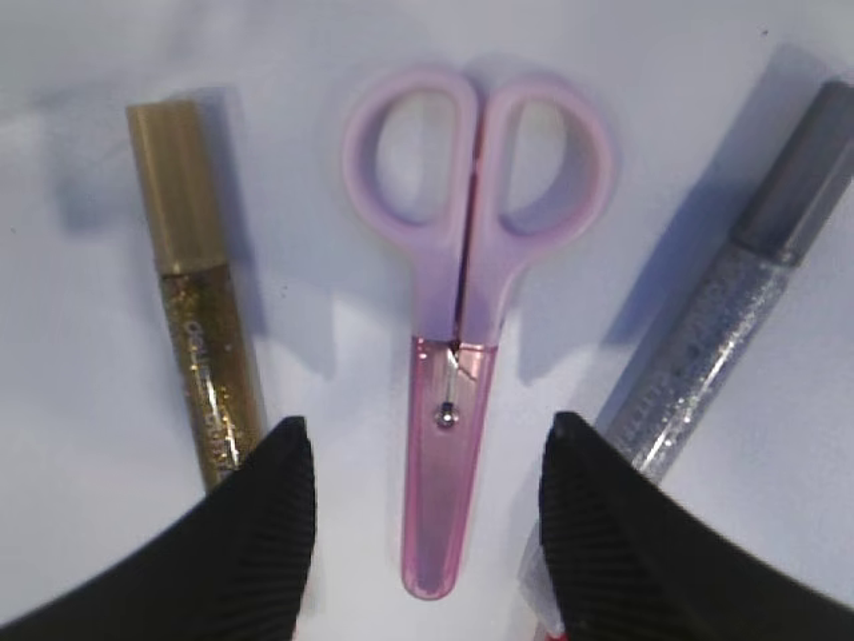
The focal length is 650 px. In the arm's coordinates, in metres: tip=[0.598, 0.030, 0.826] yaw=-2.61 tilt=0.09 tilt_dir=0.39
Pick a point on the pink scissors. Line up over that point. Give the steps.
Pink scissors: pixel (461, 307)
Where the gripper would land: (431, 367)
Gap right in the image ~ 0.005 m
Gap up in the image ~ 0.013 m
Image right, in the arm's axes = (cos(yaw), sin(yaw)) = (cos(-2.61), sin(-2.61)) = (-0.862, -0.507)
Image up, in the arm's axes = (-sin(yaw), cos(yaw)) = (0.507, -0.862)
Move = gap right * image right + gap up * image up = 0.005 * (-0.862, -0.507) + 0.013 * (0.507, -0.862) = (0.002, -0.014) m
New position = tip + move = (0.598, 0.030) + (0.002, -0.014) = (0.600, 0.016) m
Distance to move = sqrt(0.002**2 + (-0.014)**2) = 0.014 m
Lined up already (within 0.02 m)? 0.014 < 0.02, so yes
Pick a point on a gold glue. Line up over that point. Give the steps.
Gold glue: pixel (202, 335)
Where the gripper would land: (431, 367)
Gap right in the image ~ -0.048 m
Gap up in the image ~ 0.010 m
Image right, in the arm's axes = (cos(yaw), sin(yaw)) = (cos(-2.61), sin(-2.61)) = (-0.862, -0.507)
Image up, in the arm's axes = (-sin(yaw), cos(yaw)) = (0.507, -0.862)
Move = gap right * image right + gap up * image up = -0.048 * (-0.862, -0.507) + 0.010 * (0.507, -0.862) = (0.046, 0.016) m
New position = tip + move = (0.598, 0.030) + (0.046, 0.016) = (0.644, 0.046) m
Distance to move = sqrt(0.046**2 + 0.016**2) = 0.049 m
Lined up already (within 0.02 m)? 0.049 >= 0.02, so no
